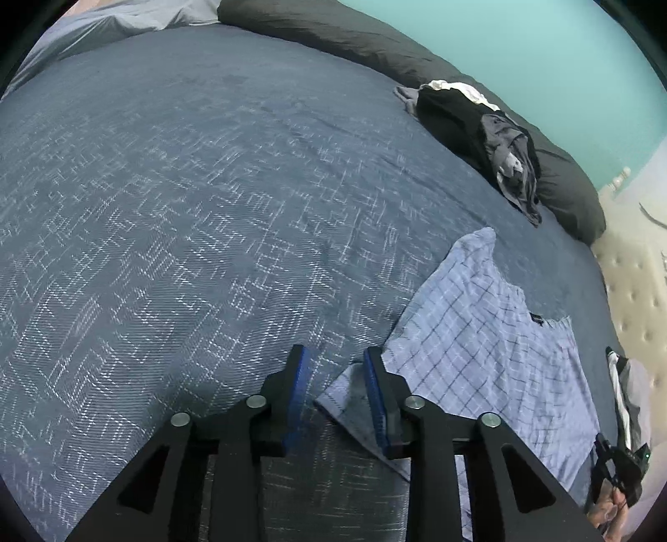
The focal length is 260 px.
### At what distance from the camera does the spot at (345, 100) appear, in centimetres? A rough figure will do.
33 cm

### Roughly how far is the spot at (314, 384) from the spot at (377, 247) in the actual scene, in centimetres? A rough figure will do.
11 cm

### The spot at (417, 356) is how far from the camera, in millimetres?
143 mm

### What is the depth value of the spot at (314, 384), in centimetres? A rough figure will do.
12 cm

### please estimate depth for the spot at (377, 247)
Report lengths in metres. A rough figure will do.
0.18 m

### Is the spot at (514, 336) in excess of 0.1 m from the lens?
yes

